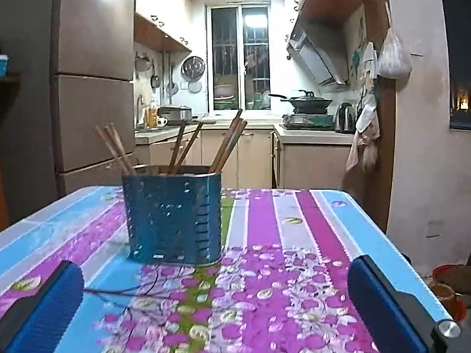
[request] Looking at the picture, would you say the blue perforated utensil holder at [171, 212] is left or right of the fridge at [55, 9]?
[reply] right
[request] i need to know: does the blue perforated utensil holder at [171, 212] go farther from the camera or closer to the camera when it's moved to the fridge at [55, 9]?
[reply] farther
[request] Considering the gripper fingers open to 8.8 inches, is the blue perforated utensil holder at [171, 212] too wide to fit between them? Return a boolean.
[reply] false
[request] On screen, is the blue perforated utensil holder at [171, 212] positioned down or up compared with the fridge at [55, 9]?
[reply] down
